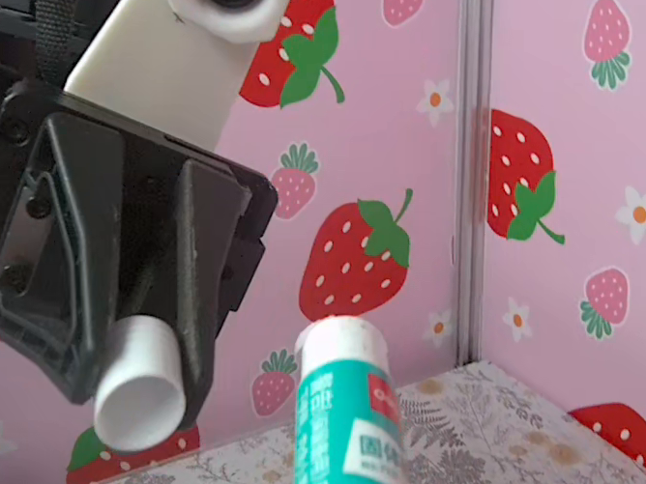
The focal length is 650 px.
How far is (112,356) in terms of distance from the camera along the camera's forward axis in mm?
153

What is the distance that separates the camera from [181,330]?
0.587 feet

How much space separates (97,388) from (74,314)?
2.1 centimetres

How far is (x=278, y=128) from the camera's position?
2.687 feet

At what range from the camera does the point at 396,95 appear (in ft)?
2.874

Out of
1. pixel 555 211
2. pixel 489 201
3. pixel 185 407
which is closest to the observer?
pixel 185 407

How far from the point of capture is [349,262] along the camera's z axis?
0.913 metres

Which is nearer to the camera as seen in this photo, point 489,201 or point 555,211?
point 555,211

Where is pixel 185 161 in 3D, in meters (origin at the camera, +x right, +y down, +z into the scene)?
(-0.043, -0.024, 0.208)

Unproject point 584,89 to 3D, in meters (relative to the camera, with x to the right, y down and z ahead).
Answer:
(0.310, -0.168, 0.752)

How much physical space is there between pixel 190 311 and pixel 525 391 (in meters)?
0.812

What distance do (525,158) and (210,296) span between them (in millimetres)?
754

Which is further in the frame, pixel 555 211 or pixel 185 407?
pixel 555 211

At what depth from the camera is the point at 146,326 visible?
0.162m

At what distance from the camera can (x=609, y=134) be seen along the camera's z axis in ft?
2.388

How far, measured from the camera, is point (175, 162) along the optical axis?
0.683 feet

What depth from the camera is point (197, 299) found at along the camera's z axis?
0.596ft

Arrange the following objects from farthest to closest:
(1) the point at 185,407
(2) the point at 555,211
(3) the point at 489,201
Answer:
1. (3) the point at 489,201
2. (2) the point at 555,211
3. (1) the point at 185,407

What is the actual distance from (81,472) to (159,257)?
0.713m

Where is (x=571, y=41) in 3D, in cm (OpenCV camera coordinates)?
(29.7, -22.3, 76.1)

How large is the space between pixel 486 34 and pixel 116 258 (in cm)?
81.7

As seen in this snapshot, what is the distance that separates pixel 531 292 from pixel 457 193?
17.3cm
